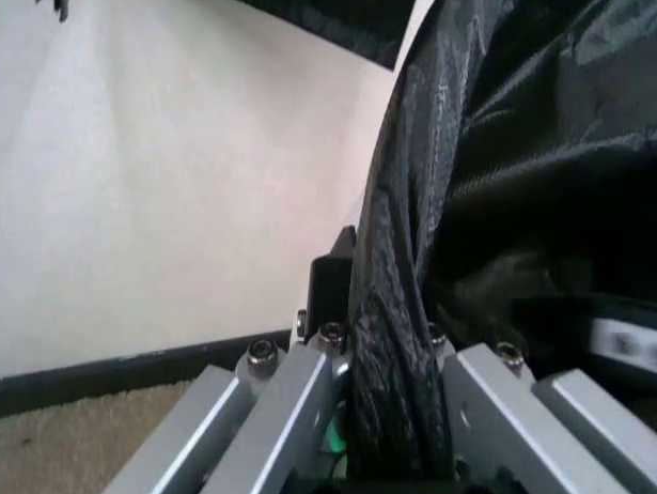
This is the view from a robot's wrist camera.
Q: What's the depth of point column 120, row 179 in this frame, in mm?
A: The camera is 331 millimetres from point column 120, row 179.
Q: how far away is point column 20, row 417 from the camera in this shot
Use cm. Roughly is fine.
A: That's 42 centimetres.
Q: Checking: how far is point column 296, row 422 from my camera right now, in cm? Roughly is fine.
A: Maybe 7 centimetres.
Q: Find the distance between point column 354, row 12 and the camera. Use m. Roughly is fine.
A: Looks like 0.27 metres.
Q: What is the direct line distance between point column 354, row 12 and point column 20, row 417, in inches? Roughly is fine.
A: Somewhere around 20 inches.
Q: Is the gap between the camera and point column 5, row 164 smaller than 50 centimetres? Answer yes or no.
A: Yes.
